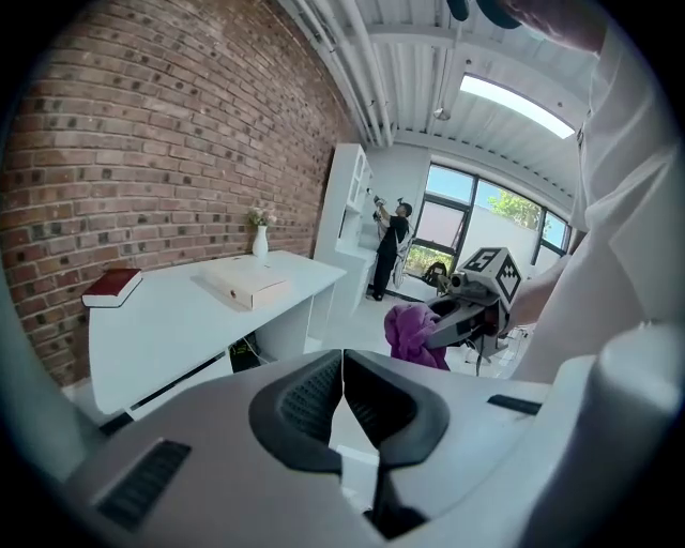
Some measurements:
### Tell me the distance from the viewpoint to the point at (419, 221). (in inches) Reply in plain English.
Measured from the camera, the point at (419, 221) is 113.9 inches away.

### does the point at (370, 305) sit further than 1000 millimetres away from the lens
yes

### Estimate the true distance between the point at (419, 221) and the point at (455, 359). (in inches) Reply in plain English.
The Euclidean distance from the point at (419, 221) to the point at (455, 359) measures 95.5 inches.

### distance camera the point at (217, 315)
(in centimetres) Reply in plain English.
The distance from the camera to the point at (217, 315) is 41.2 centimetres.

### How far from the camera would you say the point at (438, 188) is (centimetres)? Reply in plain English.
The camera is separated from the point at (438, 188) by 270.9 centimetres.

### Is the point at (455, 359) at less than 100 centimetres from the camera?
no

